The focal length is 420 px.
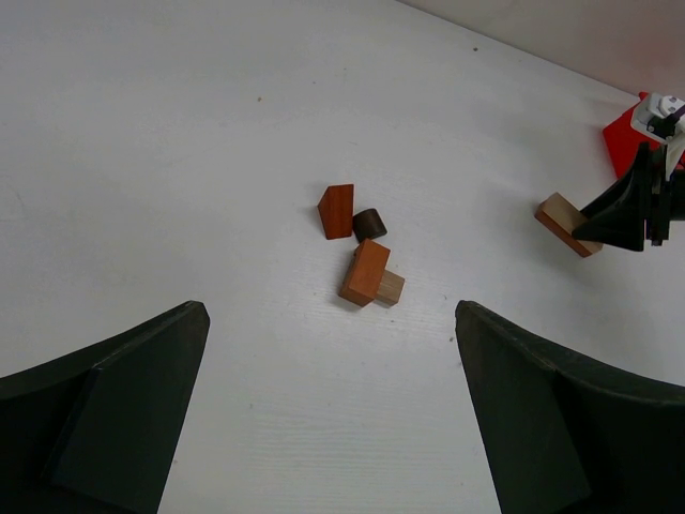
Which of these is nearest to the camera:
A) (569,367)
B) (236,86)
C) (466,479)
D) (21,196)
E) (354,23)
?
(569,367)

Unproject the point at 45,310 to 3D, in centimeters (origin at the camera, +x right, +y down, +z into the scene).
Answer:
(-24.3, 3.8, 33.5)

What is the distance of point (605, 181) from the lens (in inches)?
24.34

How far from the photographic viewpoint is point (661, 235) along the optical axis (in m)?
0.450

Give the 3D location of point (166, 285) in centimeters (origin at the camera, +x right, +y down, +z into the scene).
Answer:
(-16.0, 2.0, 37.2)

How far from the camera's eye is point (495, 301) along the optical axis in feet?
1.578

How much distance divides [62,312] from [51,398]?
1.055 ft

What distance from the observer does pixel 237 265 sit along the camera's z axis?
1.307 feet

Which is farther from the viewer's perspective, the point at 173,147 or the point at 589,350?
the point at 589,350

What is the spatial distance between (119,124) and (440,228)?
1.168ft

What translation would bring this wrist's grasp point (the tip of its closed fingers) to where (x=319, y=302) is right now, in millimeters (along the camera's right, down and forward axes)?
(-20, 22, 263)

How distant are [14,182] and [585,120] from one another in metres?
0.744

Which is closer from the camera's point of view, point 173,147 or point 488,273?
point 173,147

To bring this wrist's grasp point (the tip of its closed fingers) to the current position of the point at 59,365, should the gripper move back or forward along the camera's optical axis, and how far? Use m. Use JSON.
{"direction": "back", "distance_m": 0.061}

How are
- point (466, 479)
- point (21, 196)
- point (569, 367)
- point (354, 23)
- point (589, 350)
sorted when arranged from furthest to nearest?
point (354, 23) > point (589, 350) > point (466, 479) > point (21, 196) > point (569, 367)

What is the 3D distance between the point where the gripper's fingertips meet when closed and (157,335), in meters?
0.058

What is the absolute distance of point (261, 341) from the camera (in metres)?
0.383

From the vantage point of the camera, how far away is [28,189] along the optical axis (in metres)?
0.362

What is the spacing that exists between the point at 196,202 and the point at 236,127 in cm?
10.0

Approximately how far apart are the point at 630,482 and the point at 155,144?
1.464 ft

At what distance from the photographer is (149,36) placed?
0.451 m

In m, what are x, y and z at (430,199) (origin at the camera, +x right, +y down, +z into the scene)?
(0.101, -0.076, 0.500)

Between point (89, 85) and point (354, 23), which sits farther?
point (354, 23)

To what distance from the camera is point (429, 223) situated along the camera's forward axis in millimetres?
488

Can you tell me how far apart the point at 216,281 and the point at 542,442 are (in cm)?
34.2

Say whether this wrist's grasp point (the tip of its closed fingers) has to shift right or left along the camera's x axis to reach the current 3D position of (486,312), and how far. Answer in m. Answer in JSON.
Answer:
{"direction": "right", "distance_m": 0.048}

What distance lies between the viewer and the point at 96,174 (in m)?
0.385
